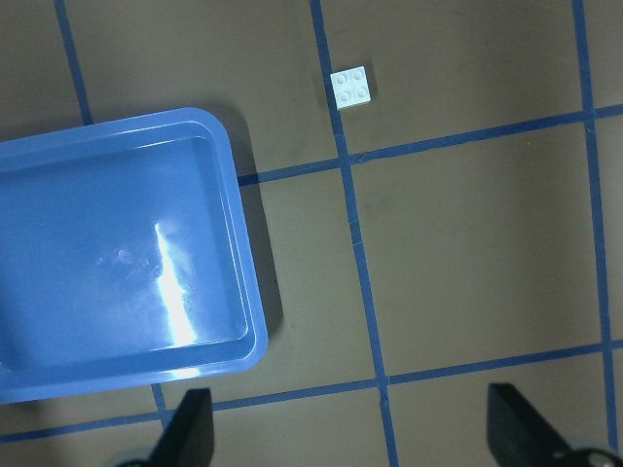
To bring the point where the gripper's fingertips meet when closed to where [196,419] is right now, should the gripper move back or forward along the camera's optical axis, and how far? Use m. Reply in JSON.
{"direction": "back", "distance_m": 0.034}

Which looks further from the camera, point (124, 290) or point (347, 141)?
point (124, 290)

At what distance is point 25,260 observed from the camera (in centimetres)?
48.4

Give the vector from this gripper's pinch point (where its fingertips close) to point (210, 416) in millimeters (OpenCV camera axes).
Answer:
(-45, 1, -15)

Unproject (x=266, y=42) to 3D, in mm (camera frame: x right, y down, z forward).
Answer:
(-45, -184, 435)

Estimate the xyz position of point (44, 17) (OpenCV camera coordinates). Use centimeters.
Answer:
(-26.5, -21.3, 44.2)

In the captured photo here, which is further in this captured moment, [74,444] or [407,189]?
[74,444]

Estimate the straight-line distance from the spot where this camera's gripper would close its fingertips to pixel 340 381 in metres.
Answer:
0.348

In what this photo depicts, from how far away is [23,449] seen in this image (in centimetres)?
52.7

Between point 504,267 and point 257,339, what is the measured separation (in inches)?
10.28

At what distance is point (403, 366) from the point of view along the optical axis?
48.5 centimetres

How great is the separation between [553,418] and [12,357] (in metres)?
0.601

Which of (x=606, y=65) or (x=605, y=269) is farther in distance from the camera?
(x=605, y=269)

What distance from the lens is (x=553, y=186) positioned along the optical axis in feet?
1.458

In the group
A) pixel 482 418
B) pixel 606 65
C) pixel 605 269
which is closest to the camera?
pixel 606 65

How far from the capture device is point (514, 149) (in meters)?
0.440

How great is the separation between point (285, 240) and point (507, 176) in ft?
0.753

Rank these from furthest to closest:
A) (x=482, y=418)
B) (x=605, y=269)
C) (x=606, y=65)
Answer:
(x=482, y=418)
(x=605, y=269)
(x=606, y=65)

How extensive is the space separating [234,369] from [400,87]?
325 mm

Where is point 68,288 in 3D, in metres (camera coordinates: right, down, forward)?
(-0.264, 0.059, 0.487)

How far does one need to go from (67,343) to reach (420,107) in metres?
0.451

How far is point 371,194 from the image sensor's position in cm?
45.5

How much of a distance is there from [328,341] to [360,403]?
0.259 feet

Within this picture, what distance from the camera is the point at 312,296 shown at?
476 millimetres

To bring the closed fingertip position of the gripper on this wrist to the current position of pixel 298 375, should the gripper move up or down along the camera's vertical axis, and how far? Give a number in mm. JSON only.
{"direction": "down", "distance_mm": 96}

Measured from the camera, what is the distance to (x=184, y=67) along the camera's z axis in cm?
44.3

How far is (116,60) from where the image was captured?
44.5 centimetres
